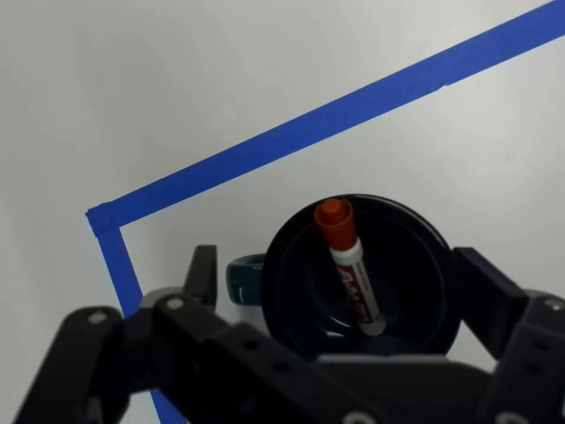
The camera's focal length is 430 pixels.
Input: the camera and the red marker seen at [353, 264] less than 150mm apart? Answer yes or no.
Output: No.
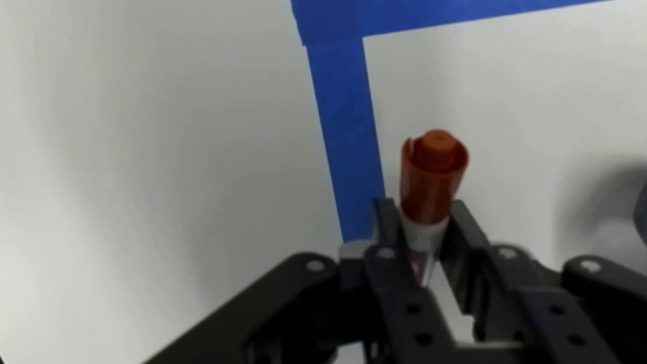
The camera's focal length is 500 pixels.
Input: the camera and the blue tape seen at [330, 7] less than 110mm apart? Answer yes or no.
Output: No.
